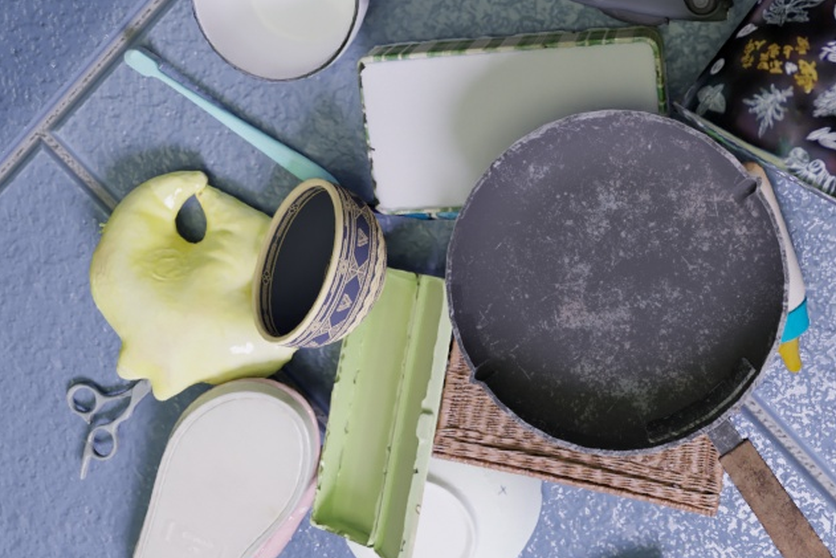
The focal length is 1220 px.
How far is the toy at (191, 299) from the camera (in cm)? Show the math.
Edge pixels: (164, 173), (213, 385)
Actual size ≈ 15.6 cm
Size in pixels = √((213 - 164)² + (385 - 173)²) = 218 px
Distance = focal length · actual size / size in pixels = 1220 · 15.6 / 218 = 87.3 cm
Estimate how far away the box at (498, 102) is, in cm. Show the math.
Edge pixels: (364, 131), (666, 108)
Actual size ≈ 20.3 cm
Size in pixels = √((666 - 364)² + (131 - 108)²) = 303 px
Distance = focal length · actual size / size in pixels = 1220 · 20.3 / 303 = 81.7 cm
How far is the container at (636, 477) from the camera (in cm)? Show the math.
Edge pixels: (440, 403), (722, 469)
Actual size ≈ 19.3 cm
Size in pixels = √((722 - 440)² + (469 - 403)²) = 290 px
Distance = focal length · actual size / size in pixels = 1220 · 19.3 / 290 = 81.2 cm
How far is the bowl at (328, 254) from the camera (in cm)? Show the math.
Edge pixels: (319, 180), (319, 348)
Actual size ≈ 11.3 cm
Size in pixels = 348 - 180 = 168 px
Distance = focal length · actual size / size in pixels = 1220 · 11.3 / 168 = 82.1 cm
